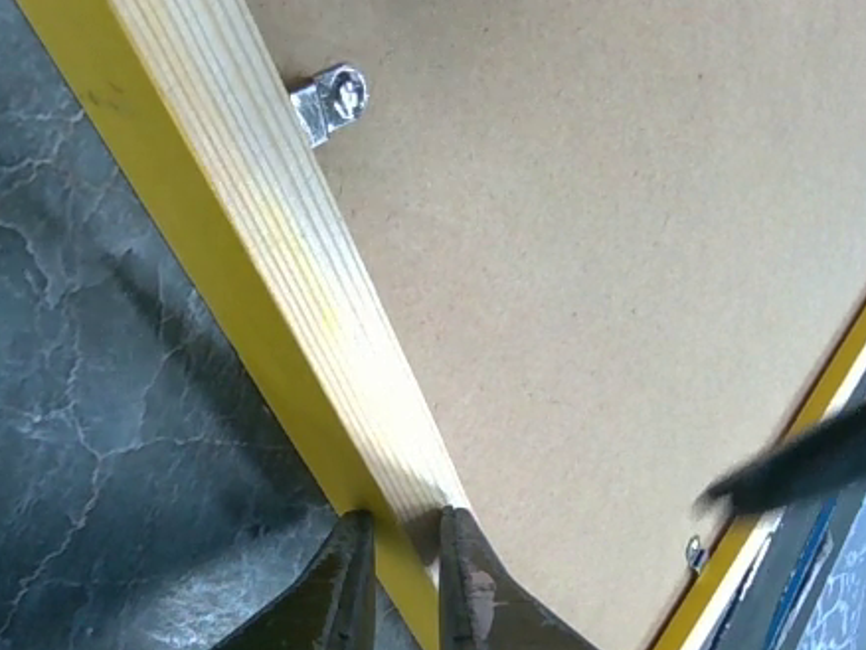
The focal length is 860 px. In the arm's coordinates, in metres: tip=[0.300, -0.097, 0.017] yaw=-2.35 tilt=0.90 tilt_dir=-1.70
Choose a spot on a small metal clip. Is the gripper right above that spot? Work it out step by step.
Small metal clip: pixel (329, 101)
Where the gripper would land: (363, 508)
Offset right in the picture ≈ -0.009 m
Offset up in the picture ≈ 0.070 m
Picture right, in the arm's axes = (cos(yaw), sin(yaw)) = (cos(-2.35), sin(-2.35)) = (-0.703, -0.711)
Picture up, in the arm's axes = (-sin(yaw), cos(yaw)) = (0.711, -0.703)
Move = offset right × picture right + offset up × picture up = -0.009 × (-0.703, -0.711) + 0.070 × (0.711, -0.703) = (0.056, -0.043) m
Target = tip + move = (0.300, -0.097) + (0.056, -0.043) = (0.356, -0.140) m
Distance to move = √(0.056² + (-0.043)²) = 0.071 m
Lined up (within 0.02 m)? 0.071 ≥ 0.02, so no
